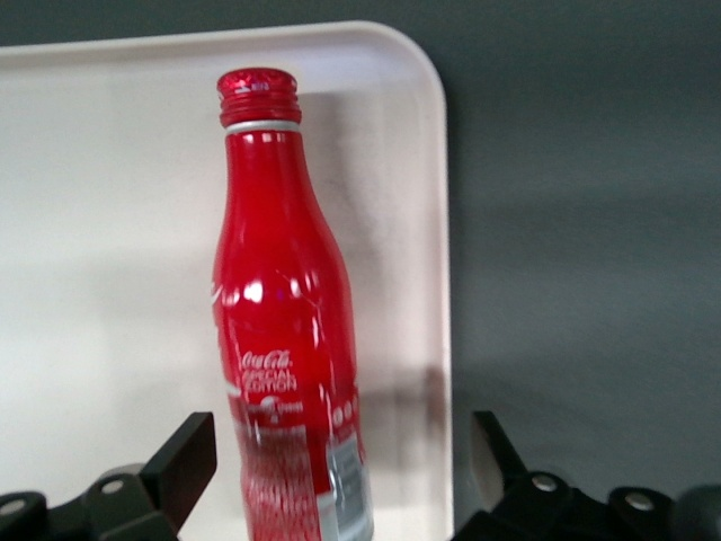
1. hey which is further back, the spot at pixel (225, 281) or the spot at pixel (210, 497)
Of the spot at pixel (225, 281) and the spot at pixel (210, 497), the one farther from the camera is the spot at pixel (210, 497).
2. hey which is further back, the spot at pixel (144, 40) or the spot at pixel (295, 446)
Of the spot at pixel (144, 40) and the spot at pixel (295, 446), the one farther from the camera is the spot at pixel (144, 40).
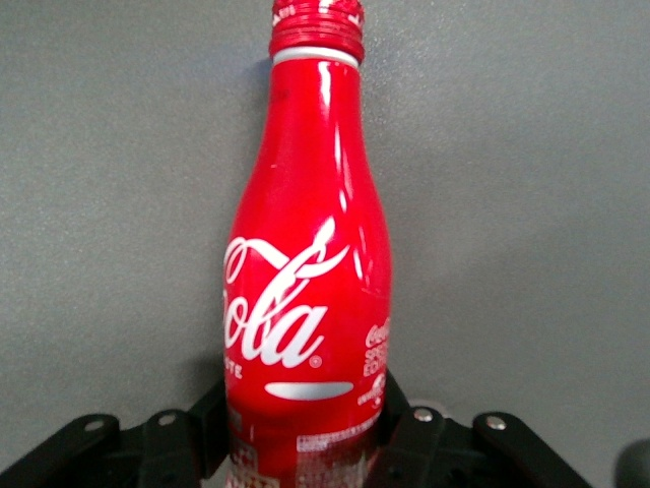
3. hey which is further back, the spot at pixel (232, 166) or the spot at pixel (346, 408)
Of the spot at pixel (232, 166) and the spot at pixel (346, 408), the one farther from the camera is the spot at pixel (232, 166).
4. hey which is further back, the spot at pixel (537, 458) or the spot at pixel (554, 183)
Of the spot at pixel (537, 458) and the spot at pixel (554, 183), the one farther from the camera is the spot at pixel (554, 183).
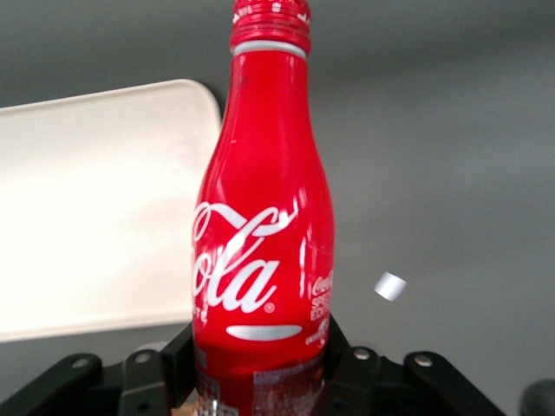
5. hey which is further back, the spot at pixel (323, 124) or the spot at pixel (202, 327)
Of the spot at pixel (323, 124) and the spot at pixel (202, 327), the one farther from the camera is the spot at pixel (323, 124).
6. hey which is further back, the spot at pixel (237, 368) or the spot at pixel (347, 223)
Of the spot at pixel (237, 368) and the spot at pixel (347, 223), the one farther from the camera is the spot at pixel (347, 223).
